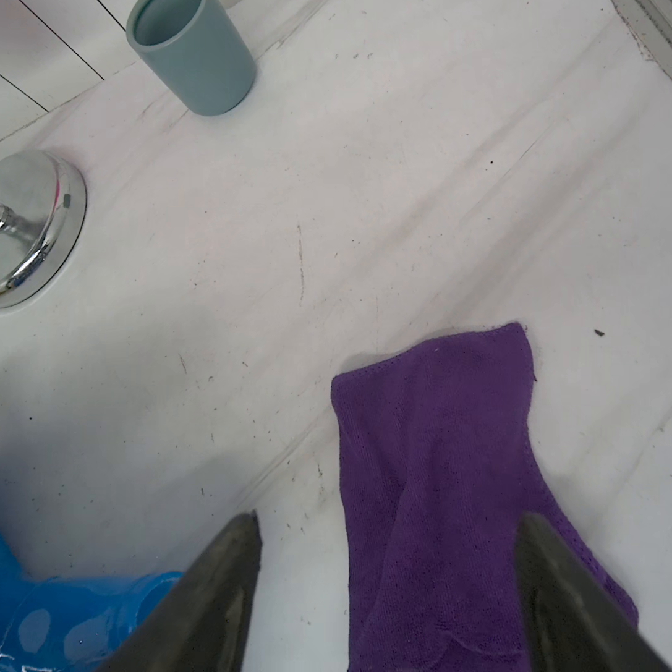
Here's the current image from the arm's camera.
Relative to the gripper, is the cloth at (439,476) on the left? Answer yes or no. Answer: no
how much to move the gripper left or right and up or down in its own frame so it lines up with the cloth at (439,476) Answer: Right: 1.0 in; down: 3.6 in.
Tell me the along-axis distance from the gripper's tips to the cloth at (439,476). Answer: Roughly 3.9 in.
